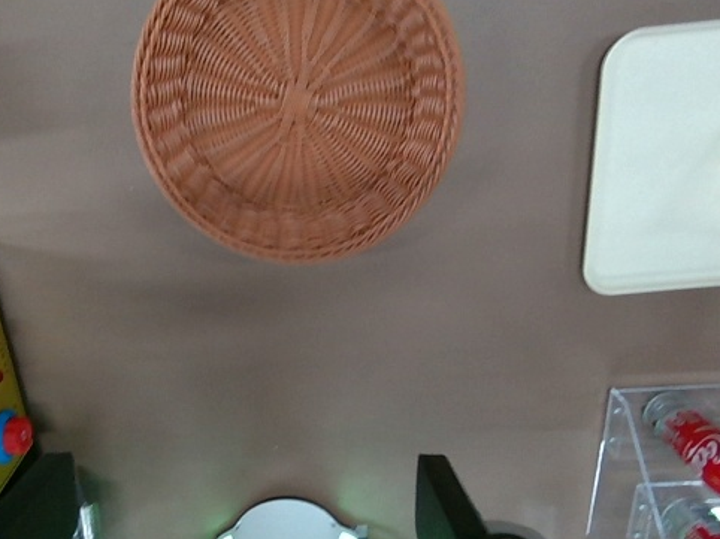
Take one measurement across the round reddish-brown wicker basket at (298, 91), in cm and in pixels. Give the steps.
Physical size: about 28.8 cm
Opposite edges: (136, 120), (461, 60)
Apparent size = sqrt((461 - 136)^2 + (120 - 60)^2) = 330 px
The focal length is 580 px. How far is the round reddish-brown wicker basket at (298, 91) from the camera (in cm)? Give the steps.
Distance from the camera = focal length * physical size / apparent size = 580 * 28.8 / 330 = 50.6 cm
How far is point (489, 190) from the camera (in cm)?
59.1
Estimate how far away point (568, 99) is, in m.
0.56
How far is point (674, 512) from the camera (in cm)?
69.8
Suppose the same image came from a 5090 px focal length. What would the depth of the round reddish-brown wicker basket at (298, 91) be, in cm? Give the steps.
Distance from the camera = focal length * physical size / apparent size = 5090 * 28.8 / 330 = 444.2 cm
